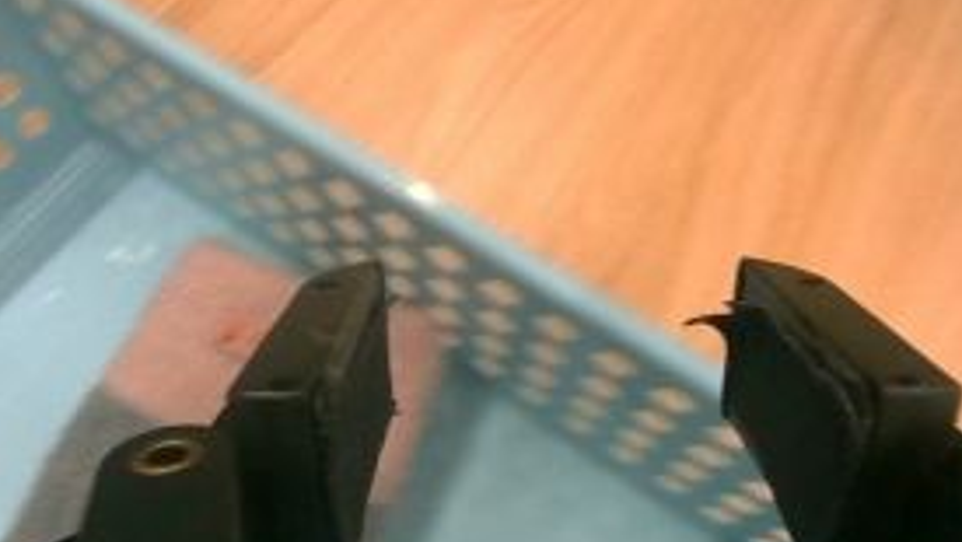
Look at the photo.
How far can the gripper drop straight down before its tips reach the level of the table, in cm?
13.0 centimetres
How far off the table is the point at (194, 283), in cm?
0.0 centimetres
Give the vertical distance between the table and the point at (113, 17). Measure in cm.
8.7 centimetres
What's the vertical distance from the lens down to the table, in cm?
22.8 centimetres
